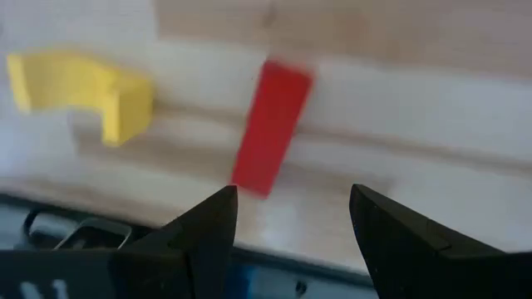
How much approach distance remains between the fingertips and the red brick at (272, 124)?
Answer:
about 38 mm
Tell me the horizontal and vertical moves to align the end effector with the red brick at (272, 124).
Answer:
left by 9 mm / up by 20 mm
